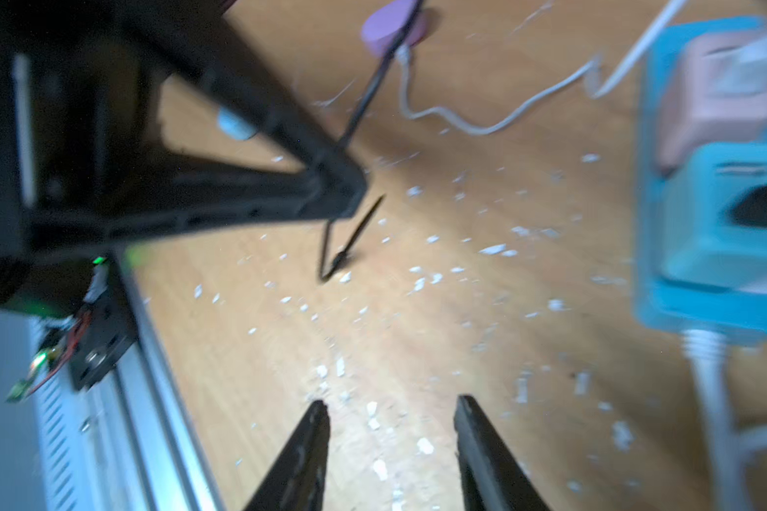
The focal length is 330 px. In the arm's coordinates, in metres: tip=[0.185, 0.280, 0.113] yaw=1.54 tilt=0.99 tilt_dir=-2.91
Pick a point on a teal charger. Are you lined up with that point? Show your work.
Teal charger: pixel (720, 253)
Going straight down, the gripper lands at: (457, 414)
Error right in the picture: about 0.108 m
Error up in the picture: about 0.047 m
Picture right, in the arm's axes = (cos(yaw), sin(yaw)) = (cos(1.54), sin(1.54)) = (0.031, 1.000)
Picture up, in the arm's axes = (-sin(yaw), cos(yaw)) = (-1.000, 0.031)
Move = error right * picture right + error up * picture up = 0.108 * (0.031, 1.000) + 0.047 * (-1.000, 0.031) = (-0.044, 0.109) m
Goal = tip + move = (0.185, 0.280) + (-0.044, 0.109) = (0.141, 0.389) m
Length of the move = sqrt((-0.044)^2 + 0.109^2) = 0.118 m
Lined up (within 0.02 m)? 0.118 >= 0.02, so no
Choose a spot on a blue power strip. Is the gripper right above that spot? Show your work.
Blue power strip: pixel (753, 319)
Going straight down, the gripper lands at: (457, 414)
Error right in the picture: about 0.127 m
Error up in the picture: about 0.033 m
Picture right, in the arm's axes = (cos(yaw), sin(yaw)) = (cos(1.54), sin(1.54)) = (0.031, 1.000)
Picture up, in the arm's axes = (-sin(yaw), cos(yaw)) = (-1.000, 0.031)
Move = error right * picture right + error up * picture up = 0.127 * (0.031, 1.000) + 0.033 * (-1.000, 0.031) = (-0.029, 0.128) m
Goal = tip + move = (0.185, 0.280) + (-0.029, 0.128) = (0.156, 0.408) m
Length of the move = sqrt((-0.029)^2 + 0.128^2) = 0.131 m
Lined up (within 0.02 m)? 0.131 >= 0.02, so no
